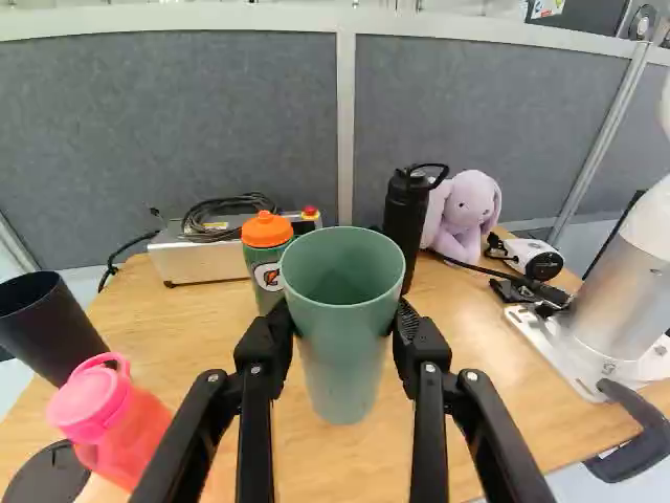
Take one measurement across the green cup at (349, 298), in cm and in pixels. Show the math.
True size ≈ 13.7 cm
Edges: (332, 227), (374, 399)
Size in pixels = √((374 − 332)² + (399 − 227)²) = 177 px
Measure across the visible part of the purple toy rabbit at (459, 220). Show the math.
True size ≈ 19.5 cm
Edges: (449, 255), (475, 170)
Size in pixels = √((475 − 449)² + (255 − 170)²) = 89 px
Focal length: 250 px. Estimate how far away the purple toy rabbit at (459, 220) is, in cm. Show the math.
Depth = focal length × true size ÷ size in pixels = 250 × 19.5 ÷ 89 = 54.8 cm
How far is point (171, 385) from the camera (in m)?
0.358
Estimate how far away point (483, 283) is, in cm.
55.4
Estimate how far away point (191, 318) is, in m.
0.462
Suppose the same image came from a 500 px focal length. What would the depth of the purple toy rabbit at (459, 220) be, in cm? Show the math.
Depth = focal length × true size ÷ size in pixels = 500 × 19.5 ÷ 89 = 109.6 cm
